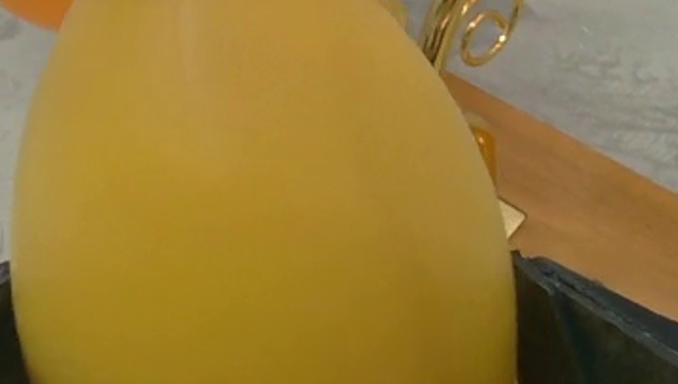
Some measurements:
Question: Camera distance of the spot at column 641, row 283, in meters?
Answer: 0.349 m from the camera.

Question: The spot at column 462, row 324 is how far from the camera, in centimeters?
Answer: Roughly 10.9 cm.

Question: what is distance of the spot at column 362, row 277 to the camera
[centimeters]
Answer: 9.7 cm, roughly.

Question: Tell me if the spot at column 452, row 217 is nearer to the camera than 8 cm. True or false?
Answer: False

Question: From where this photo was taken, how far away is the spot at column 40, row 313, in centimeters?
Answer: About 10.2 cm from the camera.

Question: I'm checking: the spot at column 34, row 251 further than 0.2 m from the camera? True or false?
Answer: False

